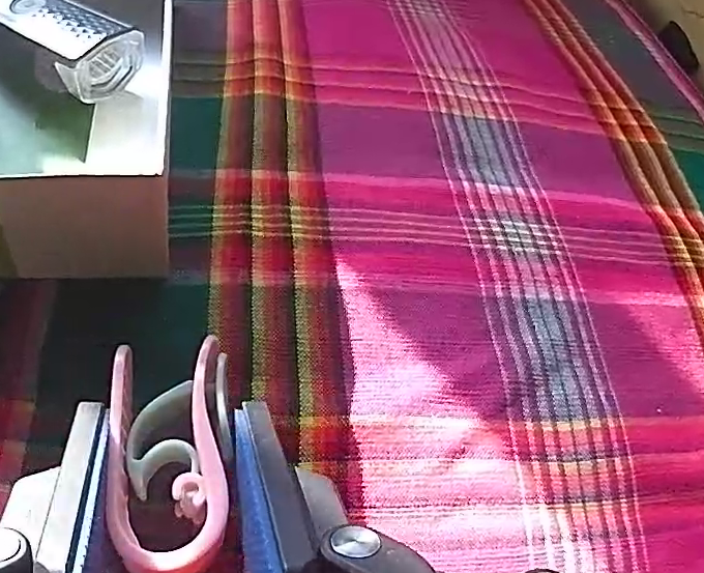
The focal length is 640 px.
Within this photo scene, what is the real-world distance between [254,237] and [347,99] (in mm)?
69

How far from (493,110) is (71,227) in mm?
149

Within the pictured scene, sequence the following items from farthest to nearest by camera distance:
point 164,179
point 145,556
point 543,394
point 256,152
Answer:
point 256,152, point 543,394, point 164,179, point 145,556

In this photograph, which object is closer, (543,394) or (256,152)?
(543,394)

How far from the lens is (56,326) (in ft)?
0.44

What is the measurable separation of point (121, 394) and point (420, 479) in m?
0.06

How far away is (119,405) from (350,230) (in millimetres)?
80

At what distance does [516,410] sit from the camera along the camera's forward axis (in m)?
0.14

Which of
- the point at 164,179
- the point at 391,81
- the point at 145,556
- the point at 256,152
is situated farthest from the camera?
the point at 391,81

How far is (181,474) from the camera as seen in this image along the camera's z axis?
11.5 centimetres

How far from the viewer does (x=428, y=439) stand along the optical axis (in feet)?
0.44

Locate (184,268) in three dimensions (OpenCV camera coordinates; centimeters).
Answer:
(-4.0, -0.4, 15.0)

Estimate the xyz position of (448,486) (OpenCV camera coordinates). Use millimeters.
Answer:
(22, 41, 130)

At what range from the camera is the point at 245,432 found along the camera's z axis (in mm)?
108

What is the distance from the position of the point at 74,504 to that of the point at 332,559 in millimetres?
38

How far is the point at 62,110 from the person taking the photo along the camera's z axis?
0.18 meters

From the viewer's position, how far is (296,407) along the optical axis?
13.4 centimetres

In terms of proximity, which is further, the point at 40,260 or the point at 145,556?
the point at 40,260

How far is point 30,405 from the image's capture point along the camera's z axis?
121 mm

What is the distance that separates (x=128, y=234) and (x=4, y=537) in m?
0.08

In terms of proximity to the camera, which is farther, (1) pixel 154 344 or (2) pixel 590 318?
(2) pixel 590 318

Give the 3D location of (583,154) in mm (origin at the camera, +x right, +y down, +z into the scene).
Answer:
(83, -43, 210)

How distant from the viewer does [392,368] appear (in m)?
0.14
